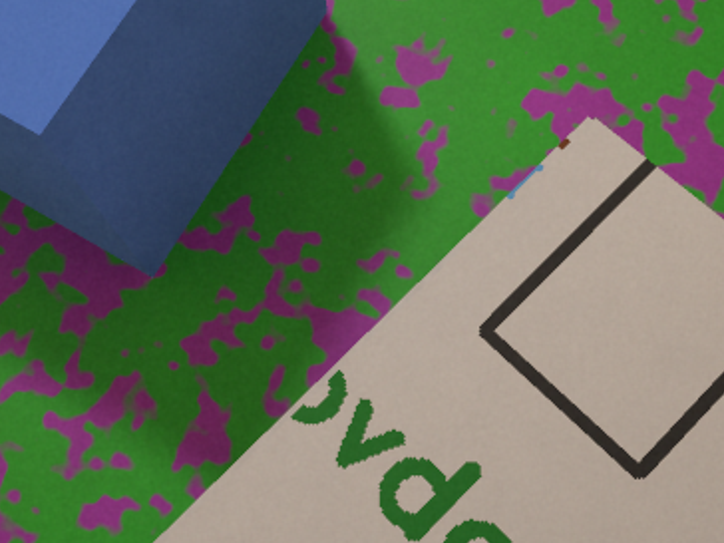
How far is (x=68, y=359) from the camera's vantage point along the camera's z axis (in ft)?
0.49

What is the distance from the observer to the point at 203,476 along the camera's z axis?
14.5 cm

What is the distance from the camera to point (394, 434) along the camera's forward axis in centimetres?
12.8

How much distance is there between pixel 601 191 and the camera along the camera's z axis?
0.14m
